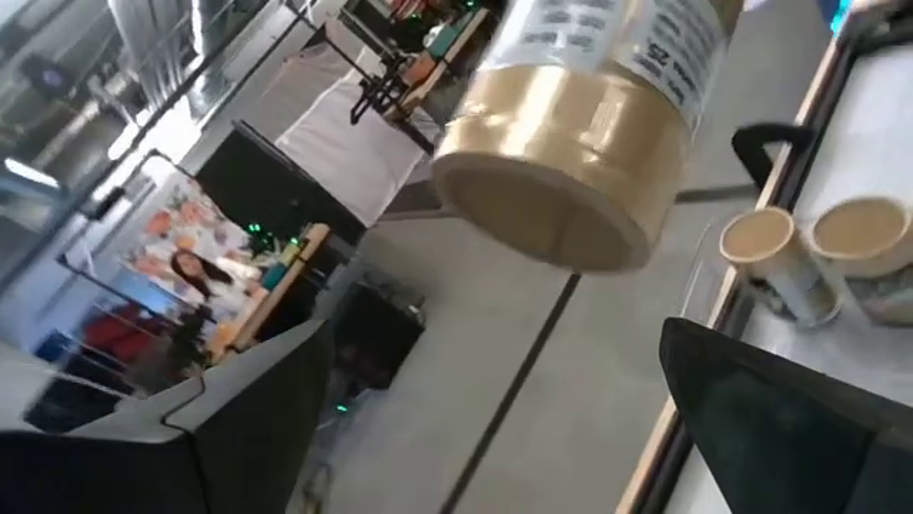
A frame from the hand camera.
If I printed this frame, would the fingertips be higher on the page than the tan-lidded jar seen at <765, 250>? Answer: No
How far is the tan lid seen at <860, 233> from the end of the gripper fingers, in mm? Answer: 357 millimetres
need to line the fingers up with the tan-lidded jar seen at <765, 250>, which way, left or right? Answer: Right
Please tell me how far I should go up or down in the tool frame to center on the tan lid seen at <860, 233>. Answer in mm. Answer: Down 38 millimetres
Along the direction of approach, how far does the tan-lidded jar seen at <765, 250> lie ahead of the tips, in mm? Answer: 261 millimetres
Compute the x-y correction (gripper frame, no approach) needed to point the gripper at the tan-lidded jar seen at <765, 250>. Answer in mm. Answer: Right 240 millimetres; down 65 millimetres
